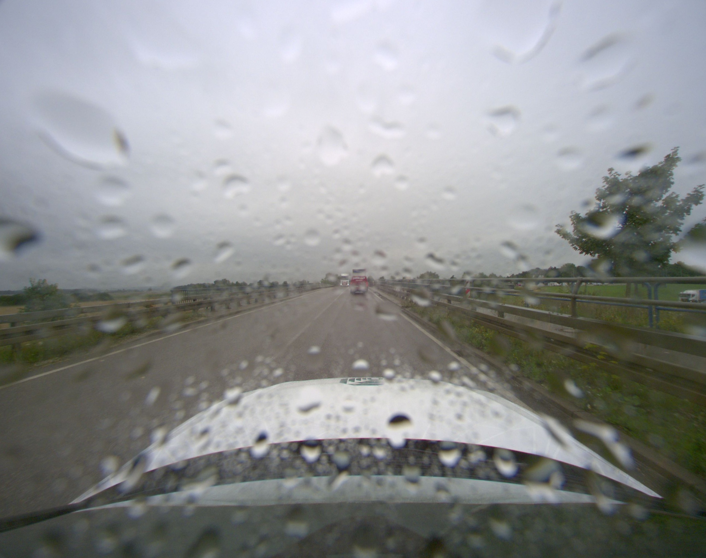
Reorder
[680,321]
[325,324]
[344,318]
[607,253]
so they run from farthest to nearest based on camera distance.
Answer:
[607,253] > [344,318] > [325,324] > [680,321]

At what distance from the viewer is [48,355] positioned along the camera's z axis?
17.4 feet

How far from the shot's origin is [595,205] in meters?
11.8

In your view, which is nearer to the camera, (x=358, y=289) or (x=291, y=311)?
(x=291, y=311)

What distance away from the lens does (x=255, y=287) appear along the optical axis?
19858mm

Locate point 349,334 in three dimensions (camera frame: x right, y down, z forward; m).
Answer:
(-0.24, 1.54, 7.28)

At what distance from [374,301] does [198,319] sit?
35.2 ft

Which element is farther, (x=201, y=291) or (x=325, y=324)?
(x=201, y=291)

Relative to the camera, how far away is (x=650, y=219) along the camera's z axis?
34.6 ft

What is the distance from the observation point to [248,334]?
747cm

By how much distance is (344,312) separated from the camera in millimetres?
11974

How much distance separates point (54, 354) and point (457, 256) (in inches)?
586

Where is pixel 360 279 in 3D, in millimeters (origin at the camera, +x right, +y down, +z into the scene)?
(252, 242, 26615)

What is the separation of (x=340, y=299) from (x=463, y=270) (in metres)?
9.33

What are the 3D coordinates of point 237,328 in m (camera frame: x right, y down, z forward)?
(-3.88, 1.62, 8.50)

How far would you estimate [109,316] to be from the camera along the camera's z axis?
22.1ft

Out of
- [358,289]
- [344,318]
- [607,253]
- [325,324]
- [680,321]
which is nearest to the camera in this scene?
[680,321]

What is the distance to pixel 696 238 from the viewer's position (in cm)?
957

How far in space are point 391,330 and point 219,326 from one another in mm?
5605

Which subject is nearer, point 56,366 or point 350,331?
point 56,366

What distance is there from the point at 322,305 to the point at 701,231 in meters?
16.2

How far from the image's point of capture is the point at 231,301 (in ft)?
44.1

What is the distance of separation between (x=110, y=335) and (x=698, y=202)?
19716mm
